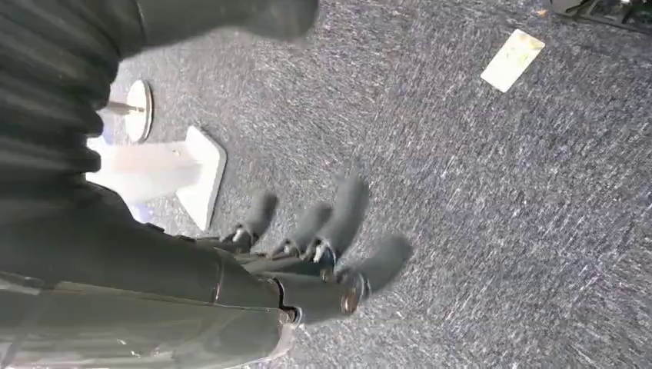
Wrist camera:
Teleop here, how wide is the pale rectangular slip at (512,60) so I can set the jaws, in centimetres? About 5.6 centimetres
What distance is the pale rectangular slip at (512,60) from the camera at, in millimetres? About 550 millimetres
